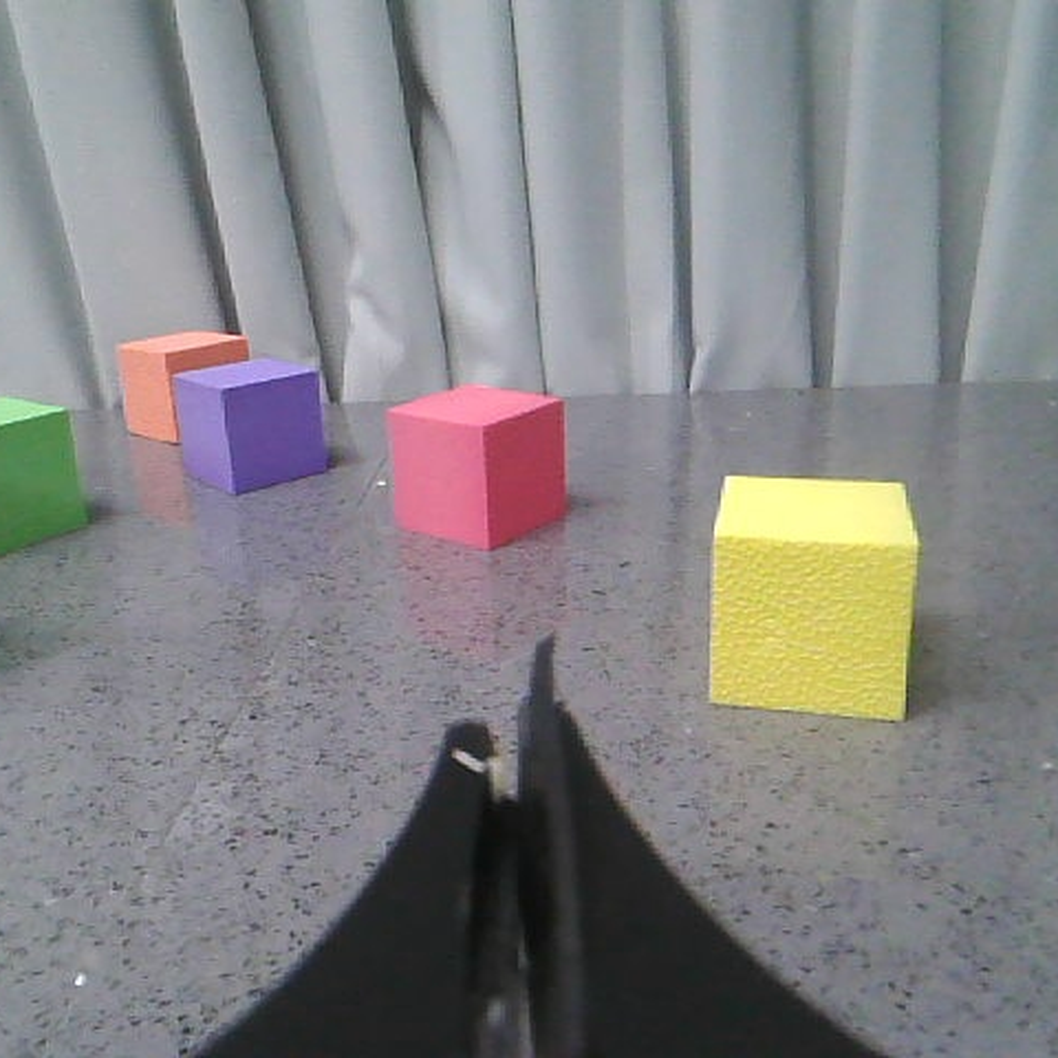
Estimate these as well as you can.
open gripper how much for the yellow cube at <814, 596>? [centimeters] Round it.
Around 6cm across.
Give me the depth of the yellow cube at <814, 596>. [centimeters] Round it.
The camera is 33cm from the yellow cube at <814, 596>.
